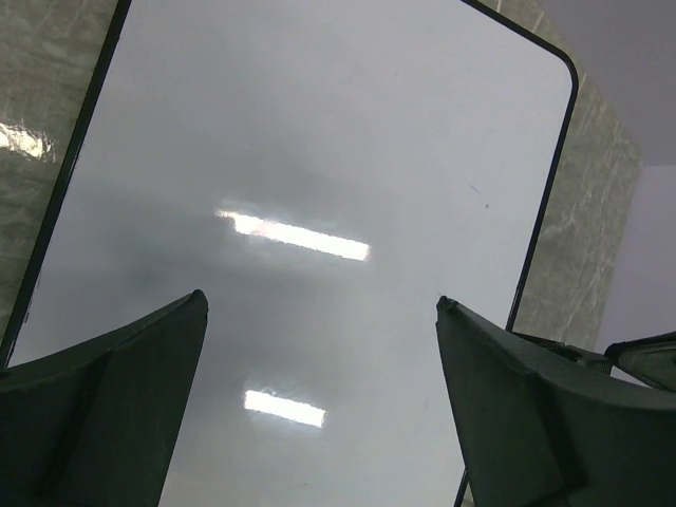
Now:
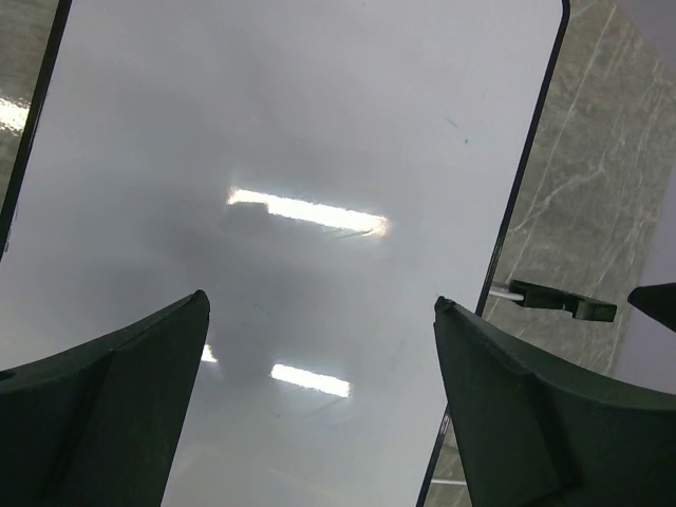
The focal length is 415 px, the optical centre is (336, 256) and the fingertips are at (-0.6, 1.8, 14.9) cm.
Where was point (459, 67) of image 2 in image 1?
[479, 138]
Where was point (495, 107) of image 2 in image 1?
[510, 177]
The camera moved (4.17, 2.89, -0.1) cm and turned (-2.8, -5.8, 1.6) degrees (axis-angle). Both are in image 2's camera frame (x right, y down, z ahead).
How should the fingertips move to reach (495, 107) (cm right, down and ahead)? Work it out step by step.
Match in image 1: (510, 177)
Lens distortion: small
Without the rotation = (510, 177) rotated by (2.8, 5.8, -1.6) degrees = (561, 145)
Disparity in x = 561 − 495 = 66 px
Pixels from centre = 561 − 336 = 225 px
Depth = (focal length × move right − pixels from centre × move ahead) ÷ disparity = (415 × 4.17 − 225 × (-0.1)) ÷ 66 = (1730.55 − (-22.5)) ÷ 66 = 1753.05 ÷ 66 = 26.6 cm
Right of the camera ≈ 10.3 cm
Down from the camera ≈ -9.6 cm
Offset = (right, down, depth) − fingertips = (10.3, -9.6, 26.6) − (-0.6, 1.8, 14.9) = (10.9, -11.4, 11.7) cm
Between the fingers? no
